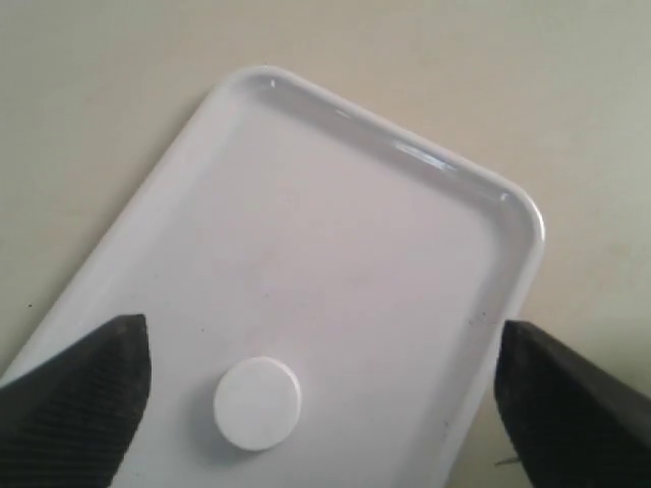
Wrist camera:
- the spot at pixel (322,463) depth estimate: 23.2 cm
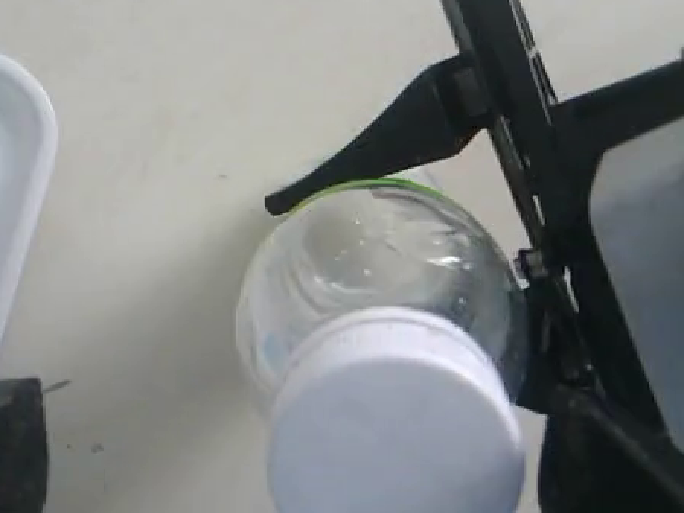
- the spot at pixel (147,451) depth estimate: 32.7 cm
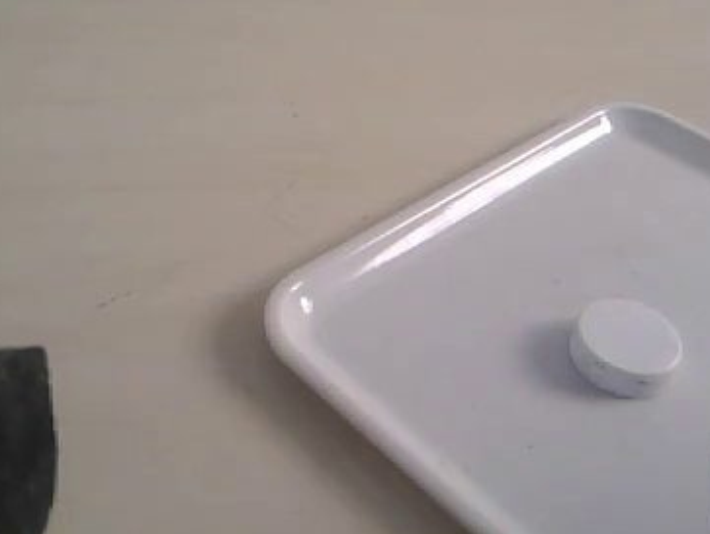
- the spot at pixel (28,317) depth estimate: 37.1 cm
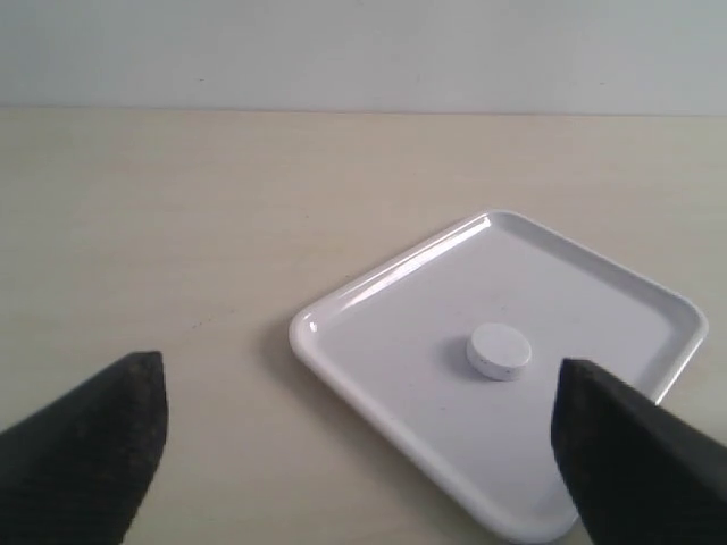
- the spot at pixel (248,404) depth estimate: 32.4 cm
